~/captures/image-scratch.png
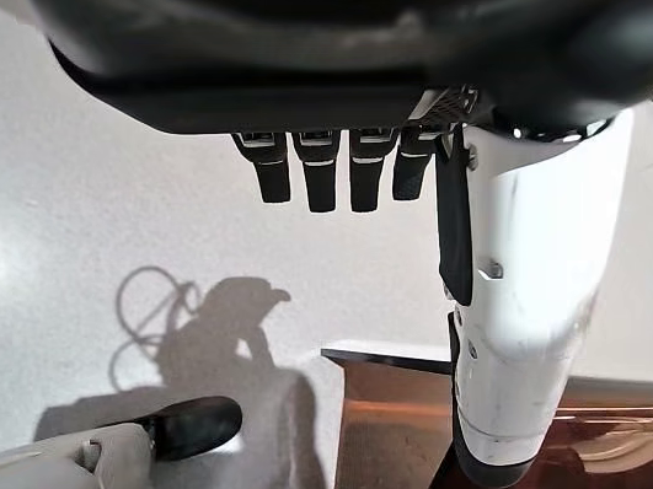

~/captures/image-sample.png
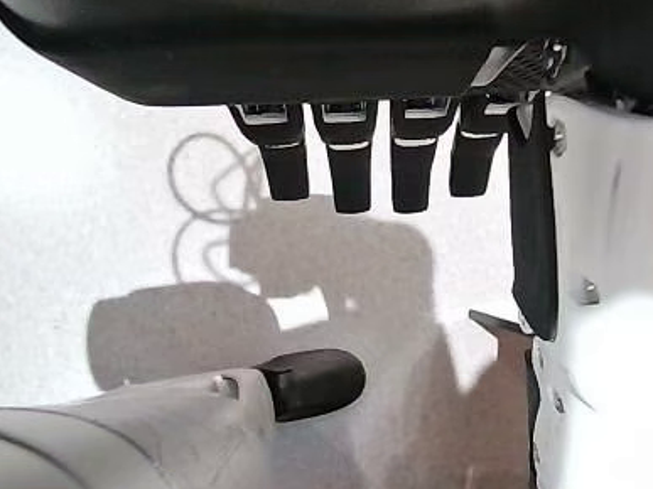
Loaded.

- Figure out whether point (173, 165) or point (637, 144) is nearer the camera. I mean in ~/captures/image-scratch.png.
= point (173, 165)
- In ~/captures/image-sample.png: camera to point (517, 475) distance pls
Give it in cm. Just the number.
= 59.7
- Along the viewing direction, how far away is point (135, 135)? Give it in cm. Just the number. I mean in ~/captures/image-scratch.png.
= 67.7
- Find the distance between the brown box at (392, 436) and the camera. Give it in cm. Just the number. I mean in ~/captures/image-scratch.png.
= 61.8
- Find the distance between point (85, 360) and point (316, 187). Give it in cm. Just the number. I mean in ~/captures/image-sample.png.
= 28.8
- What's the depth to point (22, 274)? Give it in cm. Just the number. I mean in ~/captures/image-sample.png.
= 56.0
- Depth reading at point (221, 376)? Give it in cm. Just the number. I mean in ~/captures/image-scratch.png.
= 57.7
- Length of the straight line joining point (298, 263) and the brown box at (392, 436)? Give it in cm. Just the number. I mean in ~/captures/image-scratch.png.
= 31.0
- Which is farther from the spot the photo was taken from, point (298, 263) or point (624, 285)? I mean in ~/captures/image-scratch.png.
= point (624, 285)
